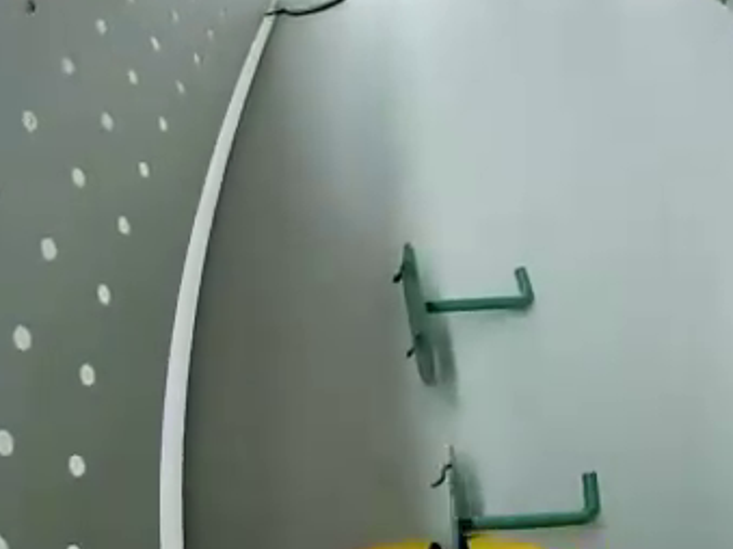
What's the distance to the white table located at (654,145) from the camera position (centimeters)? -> 17.0 cm
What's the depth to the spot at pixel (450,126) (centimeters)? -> 19.8 cm
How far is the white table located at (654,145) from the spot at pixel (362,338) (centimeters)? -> 15.3 cm
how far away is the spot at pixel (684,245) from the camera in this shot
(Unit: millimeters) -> 142 mm
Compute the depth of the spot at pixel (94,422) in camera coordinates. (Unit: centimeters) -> 11.0 cm
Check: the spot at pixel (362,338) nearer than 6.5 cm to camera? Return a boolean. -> false
